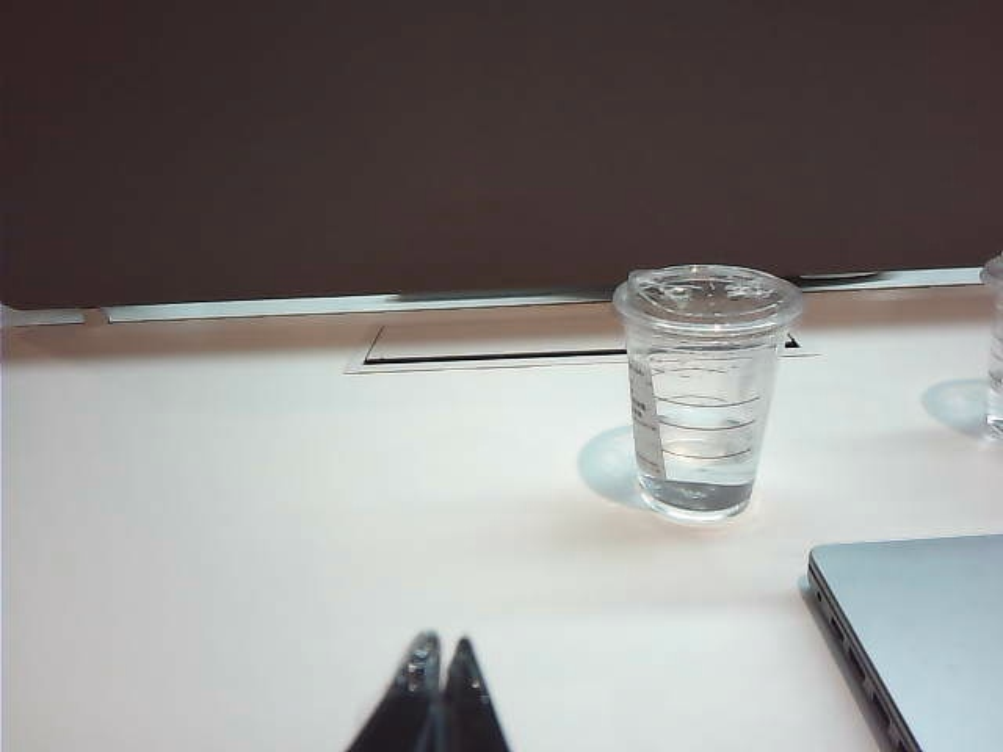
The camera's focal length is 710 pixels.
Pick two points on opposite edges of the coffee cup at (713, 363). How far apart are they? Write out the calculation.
True span ≈ 14.2 cm
Edges: (704, 265), (728, 516)
Span in the image = sqrt((728 - 704)^2 + (516 - 265)^2) = 252 px
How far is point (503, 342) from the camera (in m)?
0.675
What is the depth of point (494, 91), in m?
0.665
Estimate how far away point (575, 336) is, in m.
0.675
